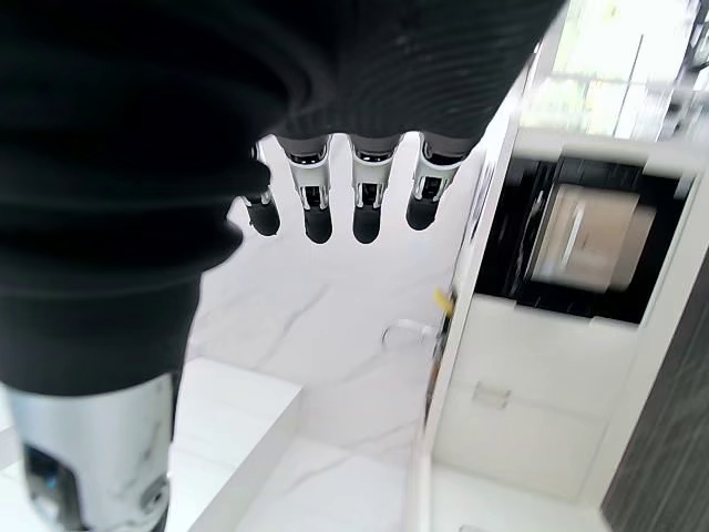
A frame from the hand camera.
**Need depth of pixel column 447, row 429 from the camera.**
59.6in from the camera.

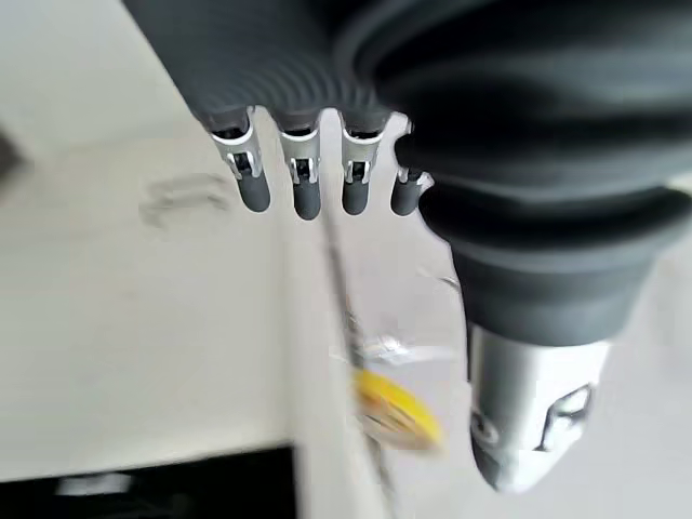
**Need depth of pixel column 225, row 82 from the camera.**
2.8in from the camera.

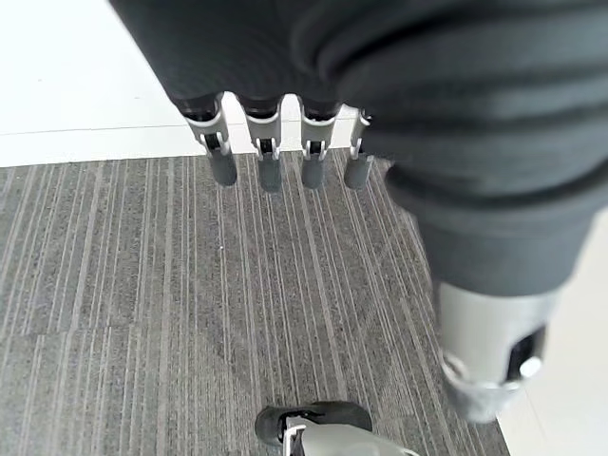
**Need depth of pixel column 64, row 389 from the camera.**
19.8in from the camera.

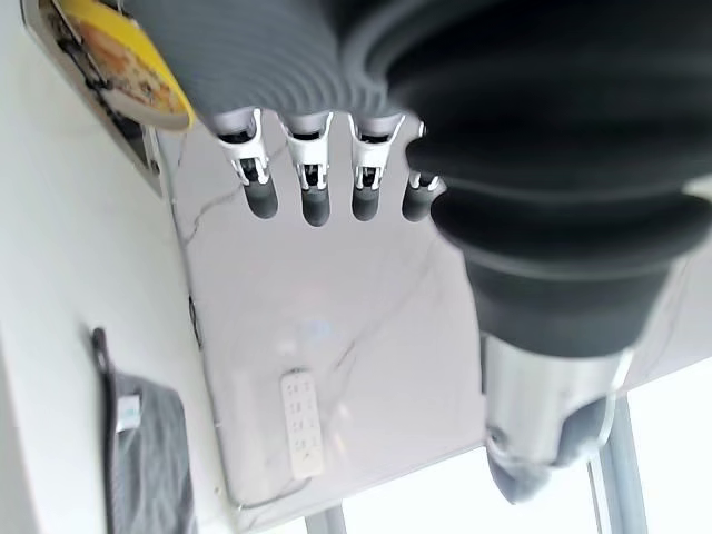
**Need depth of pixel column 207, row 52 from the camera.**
2.7in from the camera.

